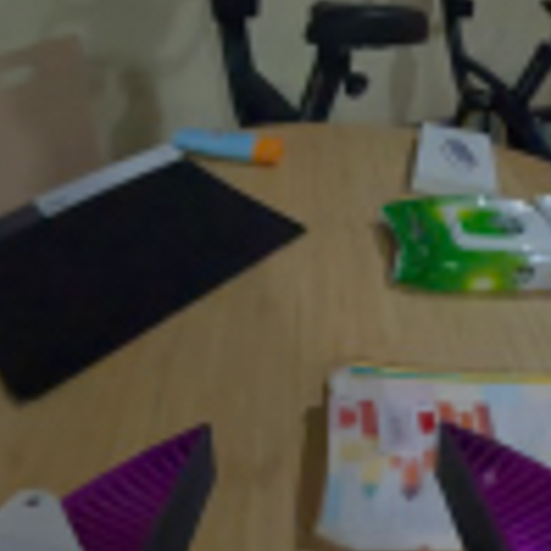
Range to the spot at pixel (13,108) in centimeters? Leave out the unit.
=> 102.6
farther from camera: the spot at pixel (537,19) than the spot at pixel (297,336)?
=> yes
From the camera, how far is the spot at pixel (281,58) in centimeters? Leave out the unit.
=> 203.2
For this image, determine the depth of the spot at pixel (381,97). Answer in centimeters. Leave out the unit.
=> 242.9
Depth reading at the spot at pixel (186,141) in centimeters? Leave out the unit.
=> 62.7
